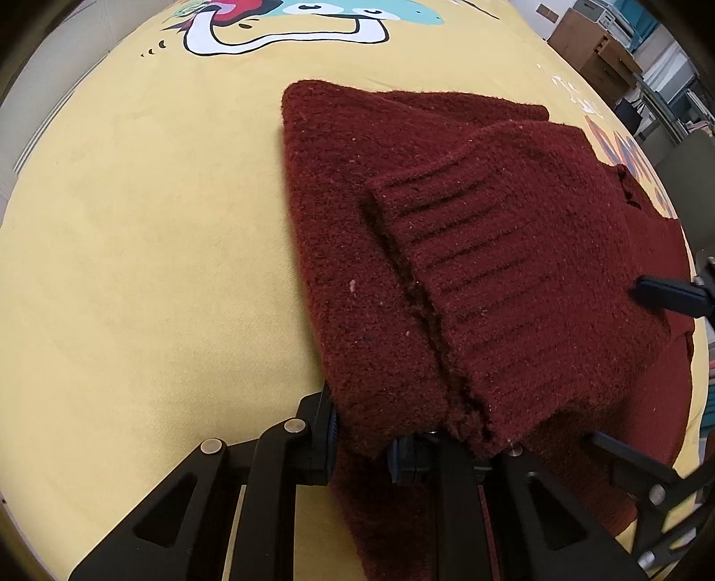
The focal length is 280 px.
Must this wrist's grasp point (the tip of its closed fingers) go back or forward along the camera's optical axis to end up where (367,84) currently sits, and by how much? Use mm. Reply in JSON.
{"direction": "forward", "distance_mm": 29}

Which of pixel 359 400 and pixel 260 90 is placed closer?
pixel 359 400

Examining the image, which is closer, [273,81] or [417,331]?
[417,331]

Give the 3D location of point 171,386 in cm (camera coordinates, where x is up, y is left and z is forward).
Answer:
(-3.7, 8.2, 9.6)

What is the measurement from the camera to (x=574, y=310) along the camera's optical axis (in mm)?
90

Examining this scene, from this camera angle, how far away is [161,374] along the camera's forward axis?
0.097m

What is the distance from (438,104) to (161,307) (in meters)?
0.192

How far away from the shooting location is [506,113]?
0.144 meters

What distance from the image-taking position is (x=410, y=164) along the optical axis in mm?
97

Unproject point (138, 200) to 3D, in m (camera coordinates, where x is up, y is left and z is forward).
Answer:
(0.059, 0.130, 0.115)

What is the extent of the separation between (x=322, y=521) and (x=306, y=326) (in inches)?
3.43

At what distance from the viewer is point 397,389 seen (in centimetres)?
7.7

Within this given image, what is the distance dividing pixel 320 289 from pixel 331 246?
1.4 centimetres

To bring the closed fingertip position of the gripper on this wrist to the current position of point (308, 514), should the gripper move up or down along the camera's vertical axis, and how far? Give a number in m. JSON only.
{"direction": "down", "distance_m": 0.055}

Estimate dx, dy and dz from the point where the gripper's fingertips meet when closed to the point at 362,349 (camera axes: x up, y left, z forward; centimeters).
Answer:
(2.0, -0.1, -4.9)

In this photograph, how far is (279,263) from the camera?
117 millimetres

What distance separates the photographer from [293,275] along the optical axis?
4.57 inches

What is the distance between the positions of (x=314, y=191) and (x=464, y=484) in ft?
0.333

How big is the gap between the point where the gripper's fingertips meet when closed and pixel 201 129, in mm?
180

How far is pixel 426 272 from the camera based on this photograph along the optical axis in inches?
3.31

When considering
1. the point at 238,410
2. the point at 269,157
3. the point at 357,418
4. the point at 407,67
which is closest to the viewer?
the point at 357,418

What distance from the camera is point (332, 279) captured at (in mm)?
87

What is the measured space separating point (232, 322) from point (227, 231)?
0.143 ft

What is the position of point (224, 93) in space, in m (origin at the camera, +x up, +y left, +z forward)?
(0.157, 0.102, 0.145)

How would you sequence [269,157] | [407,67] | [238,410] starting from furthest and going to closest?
[407,67], [269,157], [238,410]

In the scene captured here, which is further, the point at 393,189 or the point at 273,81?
the point at 273,81
